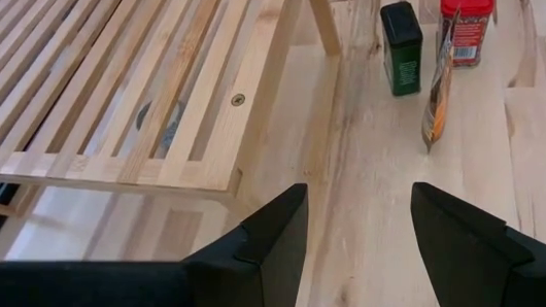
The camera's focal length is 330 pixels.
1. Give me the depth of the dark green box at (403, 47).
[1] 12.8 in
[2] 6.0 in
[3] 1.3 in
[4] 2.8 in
1
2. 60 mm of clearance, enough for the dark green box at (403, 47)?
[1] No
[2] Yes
2
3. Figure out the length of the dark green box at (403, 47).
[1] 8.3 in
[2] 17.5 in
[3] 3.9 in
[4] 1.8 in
3
